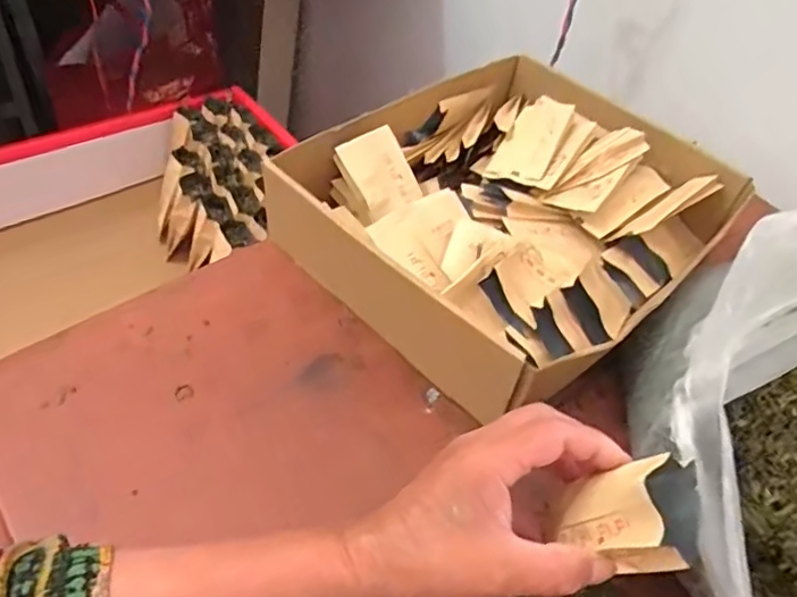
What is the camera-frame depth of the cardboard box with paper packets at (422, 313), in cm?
54.8
